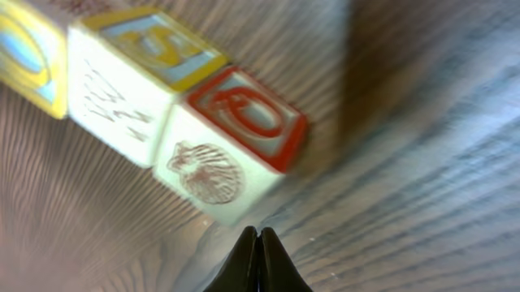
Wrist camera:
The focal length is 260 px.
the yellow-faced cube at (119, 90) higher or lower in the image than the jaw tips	higher
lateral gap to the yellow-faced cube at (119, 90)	3.5 centimetres to the left
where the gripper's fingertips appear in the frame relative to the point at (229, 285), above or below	above
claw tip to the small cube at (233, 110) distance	5.0 centimetres
